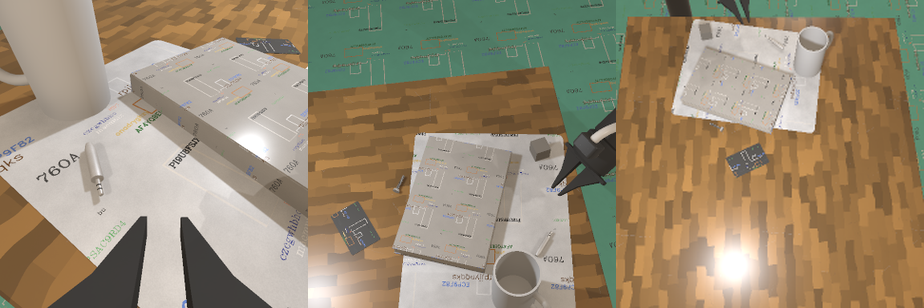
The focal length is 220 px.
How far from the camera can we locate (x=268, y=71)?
224mm

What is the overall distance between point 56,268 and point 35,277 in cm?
1.1

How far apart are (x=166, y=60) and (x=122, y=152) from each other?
12.8cm

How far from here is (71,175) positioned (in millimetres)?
166

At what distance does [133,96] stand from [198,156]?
104mm

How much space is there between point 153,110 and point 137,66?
96 mm

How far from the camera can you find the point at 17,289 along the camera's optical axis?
11.7 centimetres

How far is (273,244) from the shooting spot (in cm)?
12.7

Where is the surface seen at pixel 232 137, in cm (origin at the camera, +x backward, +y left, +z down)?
(-15.9, -6.0, -1.2)

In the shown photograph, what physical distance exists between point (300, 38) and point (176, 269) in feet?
1.34

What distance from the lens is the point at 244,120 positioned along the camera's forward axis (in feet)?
0.56

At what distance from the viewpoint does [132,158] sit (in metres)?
0.17

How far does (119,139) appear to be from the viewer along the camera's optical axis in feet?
0.62

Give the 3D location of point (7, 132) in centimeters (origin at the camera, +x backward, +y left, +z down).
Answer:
(-19.8, 12.9, -1.9)

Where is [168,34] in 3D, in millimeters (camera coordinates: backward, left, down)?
(-353, -24, -197)

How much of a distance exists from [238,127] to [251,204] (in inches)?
2.35

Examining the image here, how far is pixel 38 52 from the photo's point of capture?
0.16m

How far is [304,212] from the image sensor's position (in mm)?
137
